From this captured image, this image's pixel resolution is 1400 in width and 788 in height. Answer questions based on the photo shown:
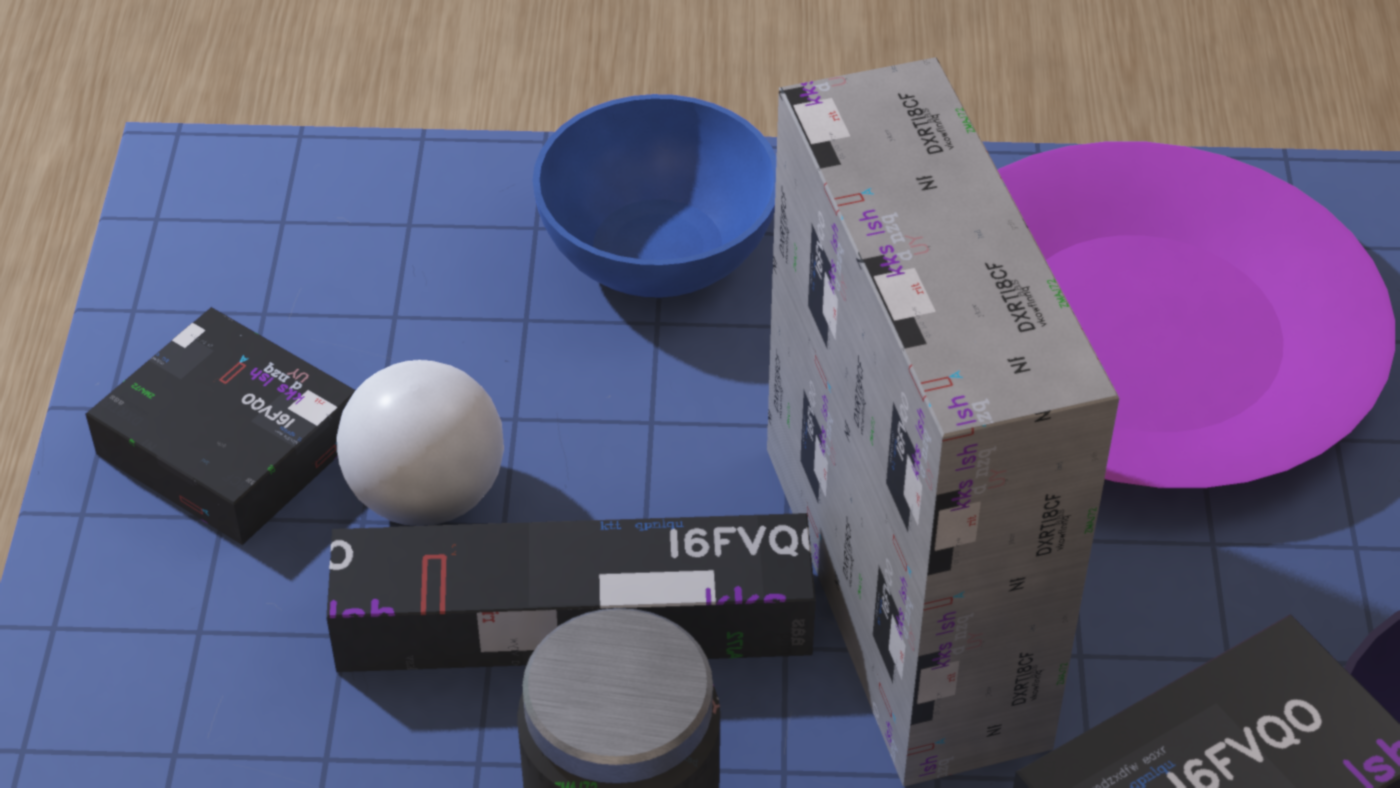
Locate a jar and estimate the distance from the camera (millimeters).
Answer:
(619, 706), 848 millimeters

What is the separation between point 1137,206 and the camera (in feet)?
3.745

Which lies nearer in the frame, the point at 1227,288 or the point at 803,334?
the point at 803,334

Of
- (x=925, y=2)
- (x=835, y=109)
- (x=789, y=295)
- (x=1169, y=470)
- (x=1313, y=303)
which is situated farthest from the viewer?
(x=925, y=2)

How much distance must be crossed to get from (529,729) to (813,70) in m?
1.650

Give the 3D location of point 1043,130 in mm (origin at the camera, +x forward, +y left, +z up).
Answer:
(2384, -325, 249)

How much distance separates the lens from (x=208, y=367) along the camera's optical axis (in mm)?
1050

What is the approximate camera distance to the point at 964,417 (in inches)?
31.50

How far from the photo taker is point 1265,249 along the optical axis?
3.684 ft

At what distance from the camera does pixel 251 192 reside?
116.0 centimetres

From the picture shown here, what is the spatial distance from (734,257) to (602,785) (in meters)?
0.304

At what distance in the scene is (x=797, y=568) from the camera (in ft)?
3.177

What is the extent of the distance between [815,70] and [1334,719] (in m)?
1.728

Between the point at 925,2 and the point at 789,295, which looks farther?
the point at 925,2

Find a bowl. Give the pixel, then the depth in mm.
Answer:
(656, 192), 1150 mm

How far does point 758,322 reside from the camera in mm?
1106

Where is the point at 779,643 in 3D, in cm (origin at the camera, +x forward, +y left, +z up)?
(97.8, -3.1, -9.7)

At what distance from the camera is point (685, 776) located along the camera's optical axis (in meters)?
0.853

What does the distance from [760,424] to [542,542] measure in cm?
13.2
